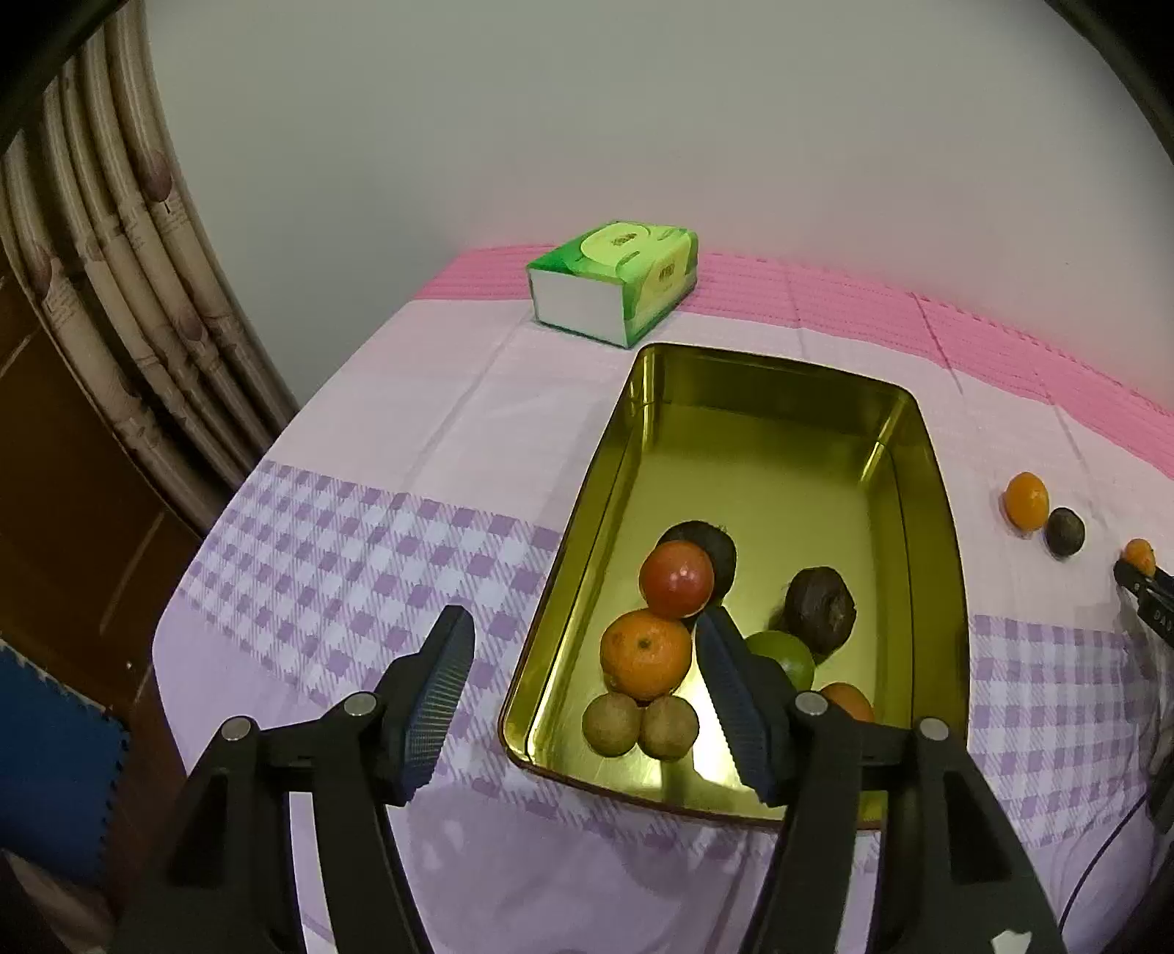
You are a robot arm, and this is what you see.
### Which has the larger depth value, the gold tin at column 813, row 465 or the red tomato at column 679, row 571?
Farther: the gold tin

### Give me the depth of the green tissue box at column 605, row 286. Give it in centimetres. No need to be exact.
That's 31 cm.

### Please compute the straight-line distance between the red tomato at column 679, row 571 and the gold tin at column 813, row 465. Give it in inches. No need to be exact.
About 6 in, straight-line.

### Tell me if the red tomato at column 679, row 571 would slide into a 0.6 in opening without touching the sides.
No

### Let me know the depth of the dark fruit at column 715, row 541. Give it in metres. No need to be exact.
The camera is 0.19 m from the dark fruit at column 715, row 541.

